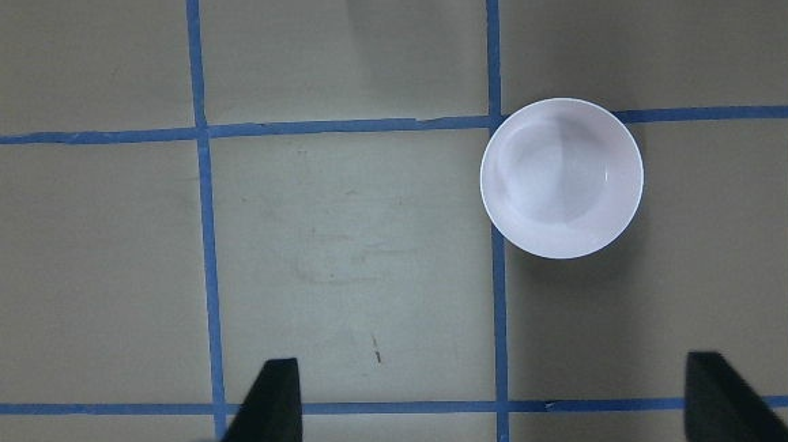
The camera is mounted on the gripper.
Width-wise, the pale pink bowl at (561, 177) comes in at 12.2 centimeters.
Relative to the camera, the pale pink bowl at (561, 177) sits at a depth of 50.0 centimeters.
